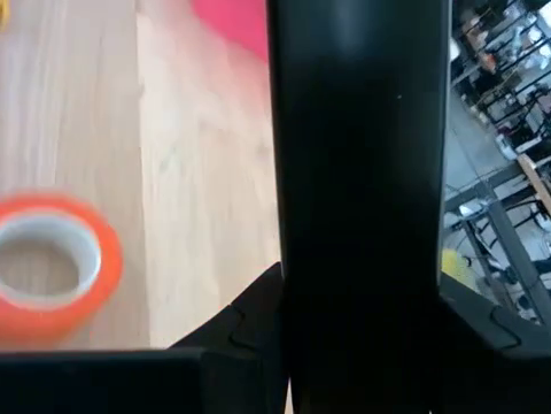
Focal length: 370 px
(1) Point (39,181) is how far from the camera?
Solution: 0.208 metres
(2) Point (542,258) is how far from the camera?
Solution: 2.182 metres
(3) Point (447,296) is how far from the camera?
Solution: 0.074 metres
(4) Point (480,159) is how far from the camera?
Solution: 3.778 metres
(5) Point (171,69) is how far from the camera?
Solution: 0.326 metres
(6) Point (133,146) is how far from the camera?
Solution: 0.259 metres
